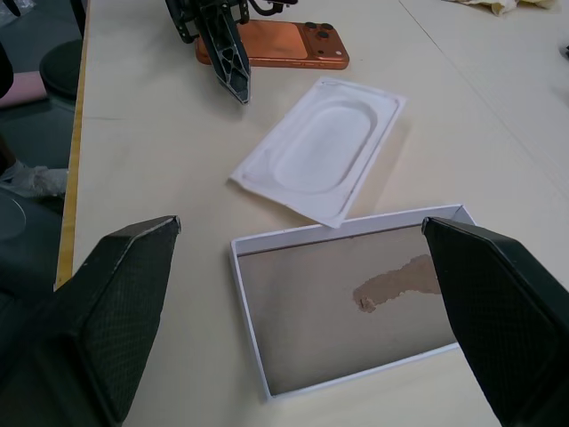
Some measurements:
Prompt: From this vantage point, how far off is the spot at (391, 335)? Measure in cm.
Response: 20.6cm

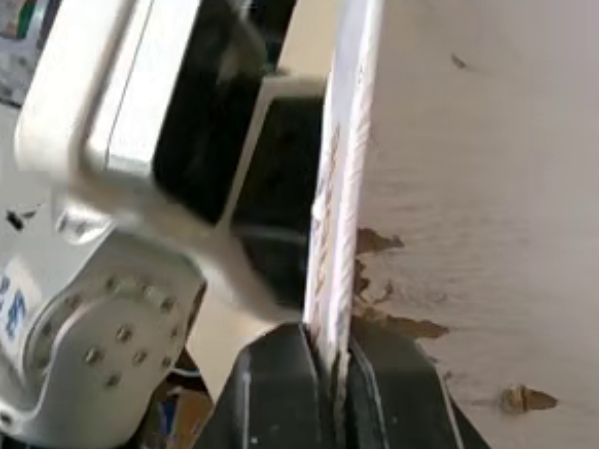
Prompt: From this vantage point, how far off is the spot at (138, 334)? Measure in cm.
Response: 24.8cm

